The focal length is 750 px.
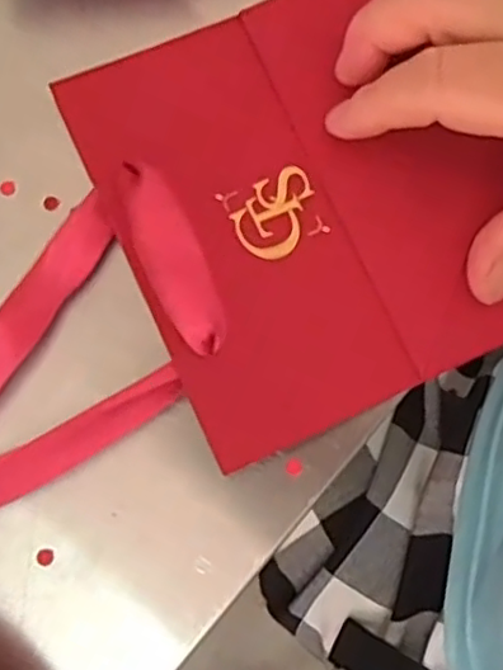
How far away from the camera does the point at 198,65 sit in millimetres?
254

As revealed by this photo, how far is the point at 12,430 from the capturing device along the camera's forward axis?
23.8 centimetres

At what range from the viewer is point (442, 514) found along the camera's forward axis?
0.37 m

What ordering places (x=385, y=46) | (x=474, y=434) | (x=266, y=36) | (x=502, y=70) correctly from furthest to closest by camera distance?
(x=474, y=434), (x=266, y=36), (x=385, y=46), (x=502, y=70)

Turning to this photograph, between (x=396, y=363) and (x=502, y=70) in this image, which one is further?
(x=396, y=363)

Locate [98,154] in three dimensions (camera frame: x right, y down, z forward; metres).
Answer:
(-0.050, -0.059, 0.242)

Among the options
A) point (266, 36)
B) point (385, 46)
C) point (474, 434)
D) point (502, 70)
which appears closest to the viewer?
point (502, 70)

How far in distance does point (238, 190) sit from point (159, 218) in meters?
0.03

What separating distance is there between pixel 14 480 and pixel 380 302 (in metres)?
0.13

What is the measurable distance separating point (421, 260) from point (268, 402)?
0.07 meters

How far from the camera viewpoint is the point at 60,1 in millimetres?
259

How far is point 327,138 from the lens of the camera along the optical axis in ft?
0.83

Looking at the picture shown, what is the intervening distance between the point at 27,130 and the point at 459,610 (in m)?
0.28

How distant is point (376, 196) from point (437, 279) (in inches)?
1.35

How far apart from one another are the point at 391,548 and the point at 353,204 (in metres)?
0.21

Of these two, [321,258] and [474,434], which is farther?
[474,434]

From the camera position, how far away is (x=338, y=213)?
250 millimetres

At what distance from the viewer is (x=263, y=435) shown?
23.6 cm

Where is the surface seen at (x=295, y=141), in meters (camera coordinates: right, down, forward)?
(0.015, -0.066, 0.253)

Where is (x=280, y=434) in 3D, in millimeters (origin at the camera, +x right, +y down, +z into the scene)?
(9, 31, 237)

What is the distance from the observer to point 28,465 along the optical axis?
0.23m

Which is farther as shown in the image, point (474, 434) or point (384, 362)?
point (474, 434)

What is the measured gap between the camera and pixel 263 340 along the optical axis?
23.9 cm
